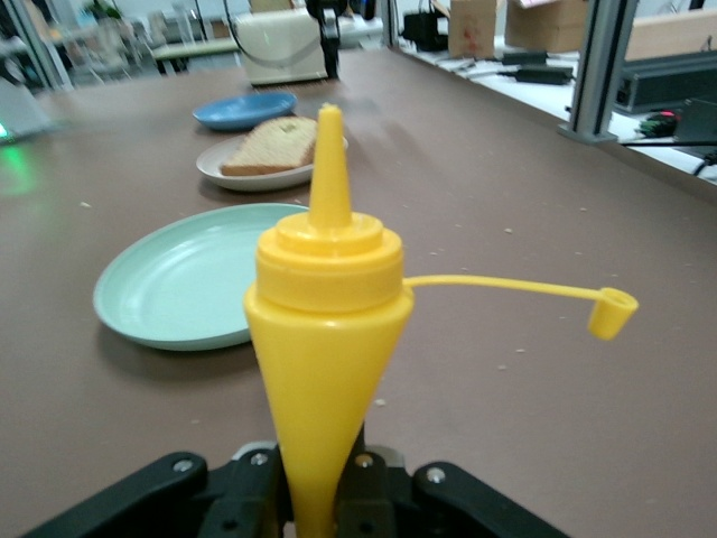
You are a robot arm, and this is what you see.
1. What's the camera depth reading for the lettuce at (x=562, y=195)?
not visible
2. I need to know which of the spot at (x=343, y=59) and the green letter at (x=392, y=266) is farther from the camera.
green letter not found
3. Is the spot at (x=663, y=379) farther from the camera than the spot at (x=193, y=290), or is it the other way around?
the spot at (x=193, y=290)
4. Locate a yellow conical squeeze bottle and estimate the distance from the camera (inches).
(x=326, y=325), 3.8 in
